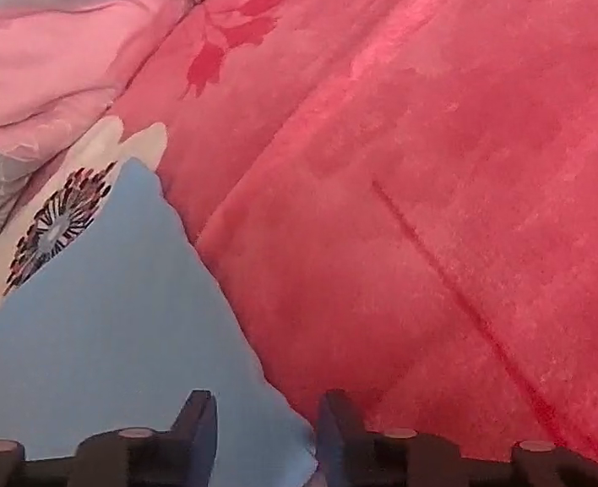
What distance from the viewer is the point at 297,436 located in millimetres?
164

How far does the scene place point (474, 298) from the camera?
0.164 meters

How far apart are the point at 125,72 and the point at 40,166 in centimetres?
11.7

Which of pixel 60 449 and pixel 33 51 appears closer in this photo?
pixel 60 449

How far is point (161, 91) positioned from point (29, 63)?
11.8cm

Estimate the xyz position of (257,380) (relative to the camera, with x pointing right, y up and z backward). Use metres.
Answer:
(-0.012, -0.041, -0.185)

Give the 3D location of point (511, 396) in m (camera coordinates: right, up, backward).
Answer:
(0.050, -0.035, -0.139)

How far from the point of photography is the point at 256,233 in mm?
250

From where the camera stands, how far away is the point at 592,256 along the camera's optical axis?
5.75 inches

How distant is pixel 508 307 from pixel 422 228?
0.046m

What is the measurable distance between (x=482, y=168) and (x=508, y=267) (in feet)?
0.136

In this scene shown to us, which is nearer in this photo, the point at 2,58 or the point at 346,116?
the point at 346,116

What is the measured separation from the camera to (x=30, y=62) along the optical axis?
472mm

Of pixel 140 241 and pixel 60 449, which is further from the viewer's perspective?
pixel 140 241

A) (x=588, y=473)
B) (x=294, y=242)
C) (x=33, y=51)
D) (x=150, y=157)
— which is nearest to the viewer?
(x=588, y=473)

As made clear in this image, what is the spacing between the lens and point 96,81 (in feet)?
1.653

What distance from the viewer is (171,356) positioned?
0.226m

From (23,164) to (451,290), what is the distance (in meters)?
0.450

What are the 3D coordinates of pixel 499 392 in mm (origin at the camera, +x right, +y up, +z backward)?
(48, -35, -141)

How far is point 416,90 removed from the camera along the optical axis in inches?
9.52

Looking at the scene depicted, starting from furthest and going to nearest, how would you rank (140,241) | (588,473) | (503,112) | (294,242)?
(140,241), (294,242), (503,112), (588,473)

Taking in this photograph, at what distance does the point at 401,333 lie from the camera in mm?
173

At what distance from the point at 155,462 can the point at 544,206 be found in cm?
12.4
